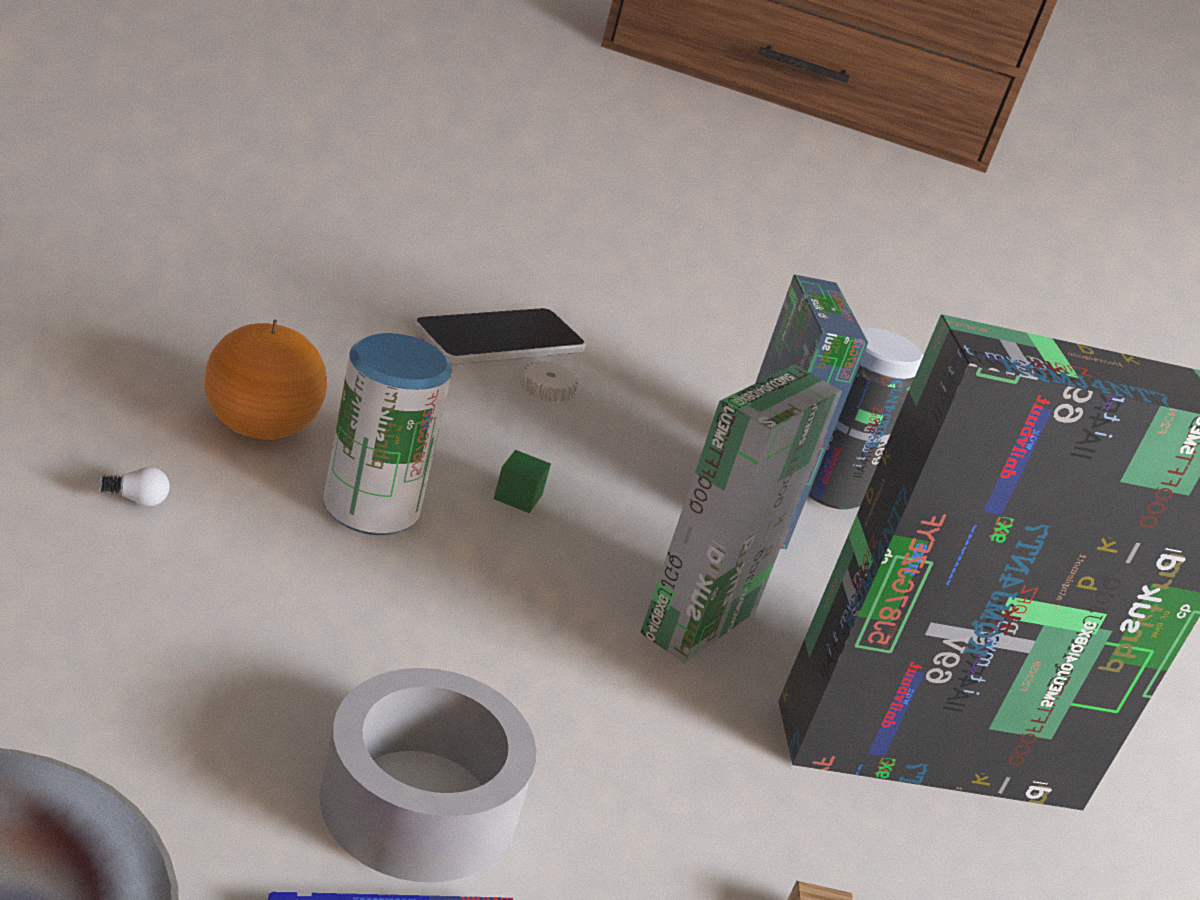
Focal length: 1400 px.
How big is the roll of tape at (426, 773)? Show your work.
Actual size: about 11.4 cm
Endpoints: (400, 878), (452, 672)
Size in the image = sqrt((452 - 400)^2 + (878 - 672)^2) = 212 px
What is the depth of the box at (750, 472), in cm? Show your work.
Actual size: about 20.1 cm
Endpoints: (678, 658), (792, 365)
Size in the image = sqrt((792 - 678)^2 + (658 - 365)^2) = 314 px
Depth = focal length * actual size / size in the image = 1400 * 20.1 / 314 = 89.6 cm
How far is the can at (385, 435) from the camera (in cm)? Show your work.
Actual size: about 13.3 cm
Endpoints: (366, 533), (405, 335)
Size in the image = sqrt((405 - 366)^2 + (533 - 335)^2) = 202 px
Depth = focal length * actual size / size in the image = 1400 * 13.3 / 202 = 92.2 cm
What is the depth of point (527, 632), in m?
0.89
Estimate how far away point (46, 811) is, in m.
0.65
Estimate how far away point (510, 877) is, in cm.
72.0
